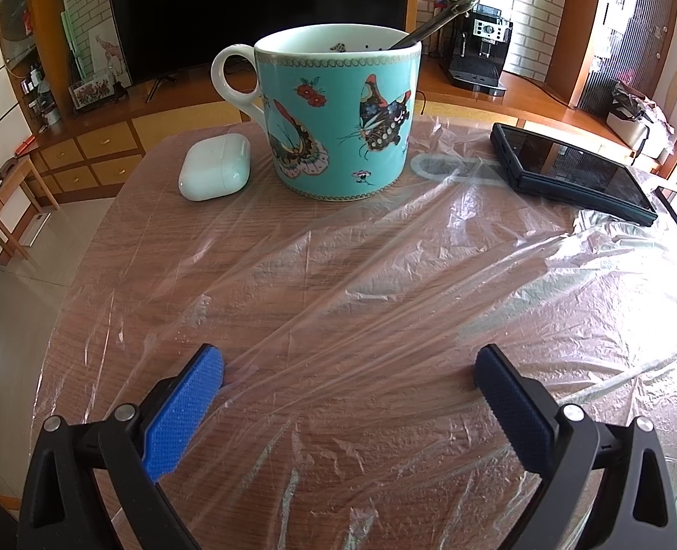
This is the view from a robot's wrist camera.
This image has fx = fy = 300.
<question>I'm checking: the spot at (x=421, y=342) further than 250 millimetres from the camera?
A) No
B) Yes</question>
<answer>A) No</answer>
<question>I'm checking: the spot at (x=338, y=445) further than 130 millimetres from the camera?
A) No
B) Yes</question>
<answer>A) No</answer>
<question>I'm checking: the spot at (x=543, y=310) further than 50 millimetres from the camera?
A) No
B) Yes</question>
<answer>B) Yes</answer>
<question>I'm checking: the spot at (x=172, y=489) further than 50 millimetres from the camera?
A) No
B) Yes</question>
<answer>B) Yes</answer>
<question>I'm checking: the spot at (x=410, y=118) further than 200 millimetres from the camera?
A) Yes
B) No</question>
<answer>B) No</answer>
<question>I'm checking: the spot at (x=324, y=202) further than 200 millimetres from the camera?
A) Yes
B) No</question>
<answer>B) No</answer>
